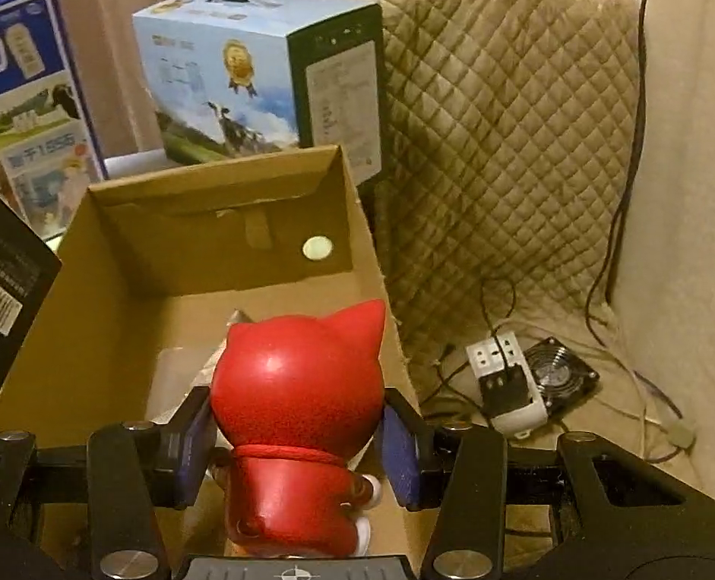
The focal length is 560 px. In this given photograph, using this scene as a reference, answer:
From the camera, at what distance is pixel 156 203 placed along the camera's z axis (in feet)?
1.40

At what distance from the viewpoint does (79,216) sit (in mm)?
390

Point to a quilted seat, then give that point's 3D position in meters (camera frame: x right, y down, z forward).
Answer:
[510,134], at (0.204, -0.201, 0.712)

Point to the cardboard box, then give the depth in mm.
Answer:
(221, 203), 436 mm

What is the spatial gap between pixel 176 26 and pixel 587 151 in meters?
0.56

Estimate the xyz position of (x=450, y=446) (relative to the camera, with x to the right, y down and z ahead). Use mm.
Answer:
(17, 28, 101)

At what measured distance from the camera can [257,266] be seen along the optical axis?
48.3 cm

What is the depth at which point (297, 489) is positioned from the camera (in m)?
0.11

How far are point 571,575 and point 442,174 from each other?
26.92 inches

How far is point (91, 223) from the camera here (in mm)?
412

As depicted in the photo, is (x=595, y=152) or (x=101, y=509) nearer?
(x=101, y=509)

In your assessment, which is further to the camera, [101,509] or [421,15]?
[421,15]

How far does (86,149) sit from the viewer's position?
0.55 meters

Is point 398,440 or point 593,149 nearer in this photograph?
point 398,440

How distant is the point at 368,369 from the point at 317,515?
35 millimetres

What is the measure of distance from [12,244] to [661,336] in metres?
0.84

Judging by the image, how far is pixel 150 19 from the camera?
54.8 cm

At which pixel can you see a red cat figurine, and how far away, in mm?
[297,408], 119 mm

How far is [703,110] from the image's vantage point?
0.59 metres

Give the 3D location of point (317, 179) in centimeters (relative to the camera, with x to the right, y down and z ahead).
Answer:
(-3.1, -8.5, 43.5)
